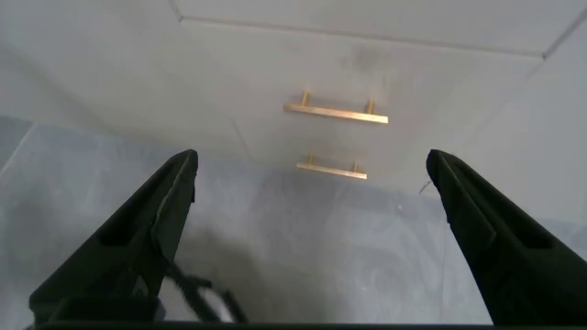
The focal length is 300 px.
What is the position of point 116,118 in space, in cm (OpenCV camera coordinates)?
(-43.4, -11.1, 73.6)

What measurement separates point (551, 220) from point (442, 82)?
0.630 m

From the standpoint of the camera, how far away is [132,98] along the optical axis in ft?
2.002

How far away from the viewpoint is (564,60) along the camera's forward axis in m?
0.310

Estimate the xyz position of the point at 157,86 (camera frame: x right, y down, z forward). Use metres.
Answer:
(-0.243, -0.139, 0.538)

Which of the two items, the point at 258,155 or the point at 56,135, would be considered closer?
the point at 258,155

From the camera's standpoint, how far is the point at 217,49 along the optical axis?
41.1cm

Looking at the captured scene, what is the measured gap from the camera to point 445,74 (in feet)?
1.185

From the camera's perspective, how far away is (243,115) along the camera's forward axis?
566 millimetres

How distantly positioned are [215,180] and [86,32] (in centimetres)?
50.0

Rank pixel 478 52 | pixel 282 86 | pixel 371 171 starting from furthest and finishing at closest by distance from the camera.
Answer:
pixel 371 171
pixel 282 86
pixel 478 52

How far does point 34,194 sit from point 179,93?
75.1 cm

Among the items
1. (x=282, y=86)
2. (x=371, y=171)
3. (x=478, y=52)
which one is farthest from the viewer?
(x=371, y=171)

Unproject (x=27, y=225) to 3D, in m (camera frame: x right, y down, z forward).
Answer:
(-0.796, 0.187, 0.894)

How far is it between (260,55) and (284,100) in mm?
101

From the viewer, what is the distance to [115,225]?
0.091 m

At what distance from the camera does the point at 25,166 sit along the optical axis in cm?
97.8

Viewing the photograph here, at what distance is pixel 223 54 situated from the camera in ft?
1.365

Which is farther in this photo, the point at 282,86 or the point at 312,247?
the point at 312,247

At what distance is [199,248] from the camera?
79.9cm

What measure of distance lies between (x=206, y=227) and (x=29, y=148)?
0.710 meters

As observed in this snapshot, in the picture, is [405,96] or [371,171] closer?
[405,96]

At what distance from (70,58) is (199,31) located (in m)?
0.298
